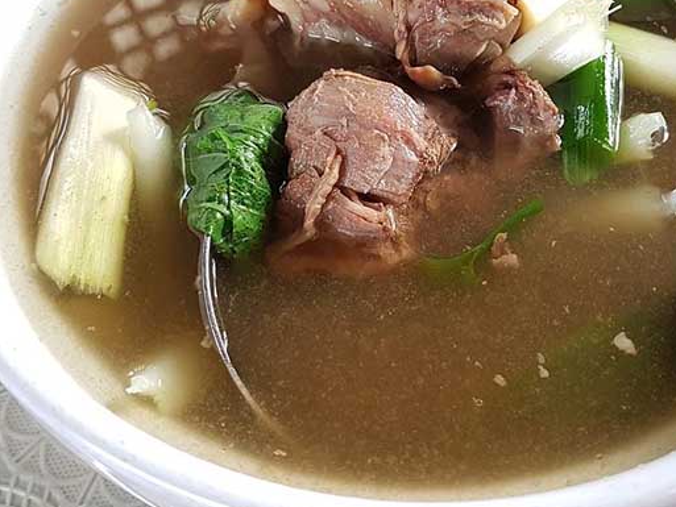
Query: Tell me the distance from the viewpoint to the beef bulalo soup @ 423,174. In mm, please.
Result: 413
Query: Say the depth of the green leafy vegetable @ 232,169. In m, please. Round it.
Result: 0.40
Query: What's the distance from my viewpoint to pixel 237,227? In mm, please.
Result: 394
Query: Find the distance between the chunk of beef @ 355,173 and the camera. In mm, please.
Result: 404
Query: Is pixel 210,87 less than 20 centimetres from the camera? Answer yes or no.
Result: No
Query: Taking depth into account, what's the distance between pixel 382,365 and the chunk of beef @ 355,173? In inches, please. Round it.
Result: 2
